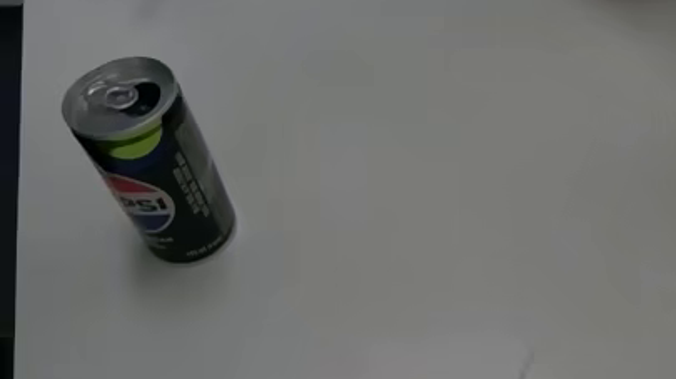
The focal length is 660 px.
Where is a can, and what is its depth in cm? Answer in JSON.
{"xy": [141, 127], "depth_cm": 28.1}
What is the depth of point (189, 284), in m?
0.35
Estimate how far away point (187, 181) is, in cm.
31.6
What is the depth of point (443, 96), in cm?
42.7
